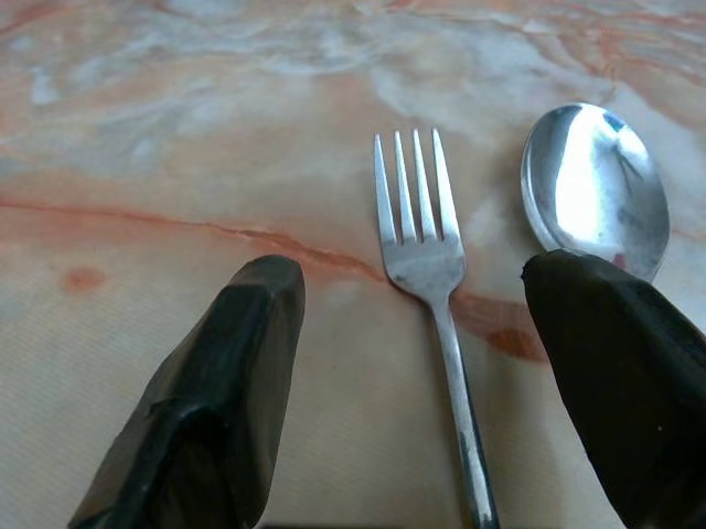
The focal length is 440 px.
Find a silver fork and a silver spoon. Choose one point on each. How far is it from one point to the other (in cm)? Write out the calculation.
Silver fork: pixel (424, 249), depth ≈ 12.9 cm
Silver spoon: pixel (596, 182), depth ≈ 11.8 cm
Offset in the image plane ≈ 4.8 cm
Depth offset = 12.9 - 11.8 = 1.1 cm
Straight-line distance = √(offset in the image plane² + depth offset²) = √(4.8² + 1.1²) = 4.9 cm
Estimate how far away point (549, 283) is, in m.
0.092
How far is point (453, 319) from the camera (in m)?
0.118
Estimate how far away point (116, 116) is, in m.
0.175
